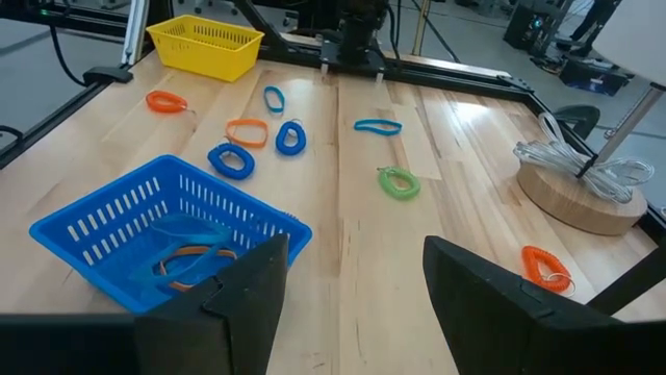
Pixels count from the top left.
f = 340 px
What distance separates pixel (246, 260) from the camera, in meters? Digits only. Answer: 0.081
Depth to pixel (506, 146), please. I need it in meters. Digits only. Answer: 0.532
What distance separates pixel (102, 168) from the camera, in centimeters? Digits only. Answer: 35.0
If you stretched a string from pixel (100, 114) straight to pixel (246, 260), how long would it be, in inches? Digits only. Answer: 17.7
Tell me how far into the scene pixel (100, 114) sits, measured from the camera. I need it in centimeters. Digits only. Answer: 42.2
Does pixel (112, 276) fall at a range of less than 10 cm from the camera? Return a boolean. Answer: false
